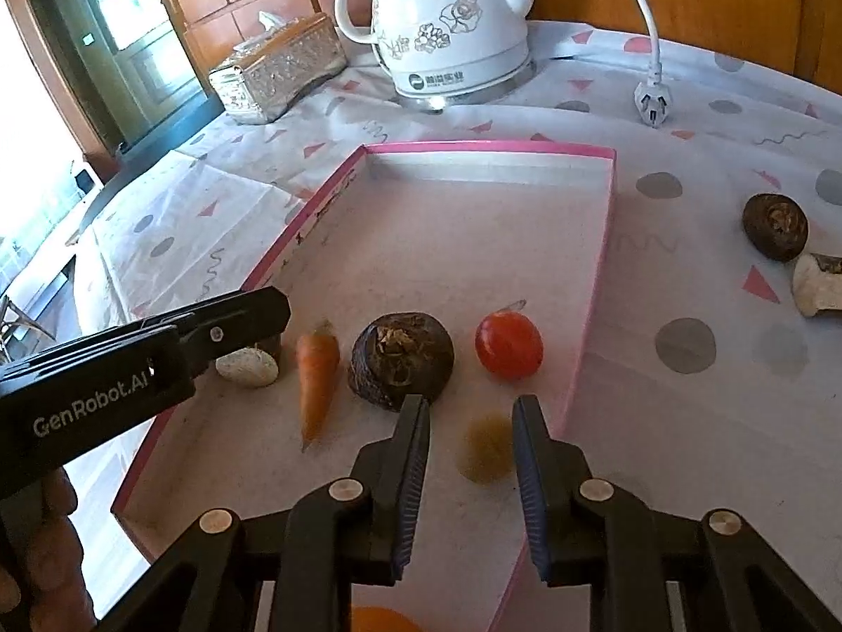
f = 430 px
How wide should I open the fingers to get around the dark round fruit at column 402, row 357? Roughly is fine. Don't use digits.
Two inches.
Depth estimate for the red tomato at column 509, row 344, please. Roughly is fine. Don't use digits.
Seven inches.
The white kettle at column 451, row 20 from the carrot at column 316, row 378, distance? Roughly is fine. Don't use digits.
Twelve inches.
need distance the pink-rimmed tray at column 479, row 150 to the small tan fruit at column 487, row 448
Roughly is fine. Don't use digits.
Seven inches.
